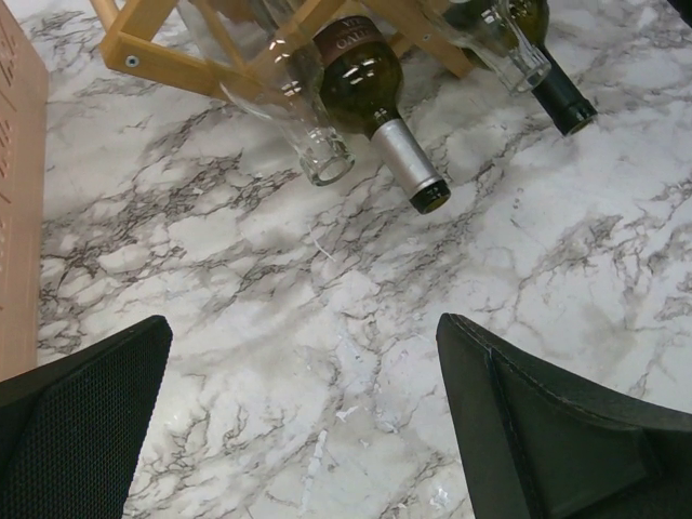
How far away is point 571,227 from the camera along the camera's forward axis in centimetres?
44.3

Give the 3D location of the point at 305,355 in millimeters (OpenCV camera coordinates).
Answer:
(-32, 75, 368)

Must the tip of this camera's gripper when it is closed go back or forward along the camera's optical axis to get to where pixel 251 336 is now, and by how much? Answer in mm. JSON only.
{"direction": "forward", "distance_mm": 218}

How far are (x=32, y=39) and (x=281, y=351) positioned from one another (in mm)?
384

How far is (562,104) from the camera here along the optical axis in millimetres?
381

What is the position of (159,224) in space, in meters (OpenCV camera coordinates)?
(-0.157, -0.030, 0.387)

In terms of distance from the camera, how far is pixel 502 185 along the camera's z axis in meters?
0.449

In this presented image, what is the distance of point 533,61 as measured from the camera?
1.013ft

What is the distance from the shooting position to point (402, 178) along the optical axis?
0.339 metres

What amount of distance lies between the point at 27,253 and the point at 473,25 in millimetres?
363

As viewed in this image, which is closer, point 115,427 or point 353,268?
point 115,427

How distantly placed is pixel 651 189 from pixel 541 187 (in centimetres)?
11.6

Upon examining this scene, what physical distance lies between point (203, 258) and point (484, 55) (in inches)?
10.27

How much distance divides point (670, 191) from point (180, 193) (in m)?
0.471

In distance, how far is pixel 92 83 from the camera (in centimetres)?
42.6

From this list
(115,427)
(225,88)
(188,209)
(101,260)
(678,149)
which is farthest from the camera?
(678,149)

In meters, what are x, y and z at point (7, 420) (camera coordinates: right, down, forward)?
(-0.053, 0.025, 0.070)

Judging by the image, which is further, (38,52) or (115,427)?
(38,52)

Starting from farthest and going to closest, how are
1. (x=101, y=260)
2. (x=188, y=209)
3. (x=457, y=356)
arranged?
1. (x=188, y=209)
2. (x=101, y=260)
3. (x=457, y=356)

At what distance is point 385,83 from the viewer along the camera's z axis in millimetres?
348

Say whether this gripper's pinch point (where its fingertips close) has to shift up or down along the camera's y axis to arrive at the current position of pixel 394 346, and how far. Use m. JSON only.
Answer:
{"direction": "down", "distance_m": 0.050}

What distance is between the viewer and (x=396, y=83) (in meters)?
0.355

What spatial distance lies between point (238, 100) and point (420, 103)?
0.236 m

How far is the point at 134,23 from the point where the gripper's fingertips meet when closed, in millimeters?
202

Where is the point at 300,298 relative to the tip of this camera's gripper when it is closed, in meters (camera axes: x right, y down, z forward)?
(-0.024, 0.012, 0.234)

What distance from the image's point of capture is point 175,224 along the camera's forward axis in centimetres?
39.0
